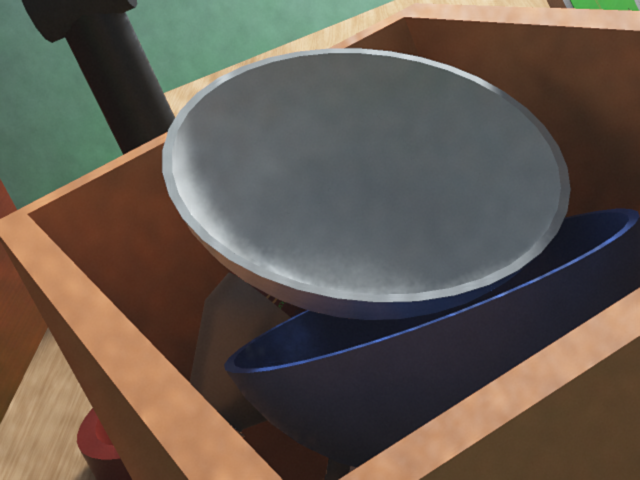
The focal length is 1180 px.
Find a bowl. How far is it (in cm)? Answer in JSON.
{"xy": [365, 181], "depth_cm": 41.3}
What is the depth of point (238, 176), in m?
0.399
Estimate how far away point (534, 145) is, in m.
0.391
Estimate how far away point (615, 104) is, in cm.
38.4
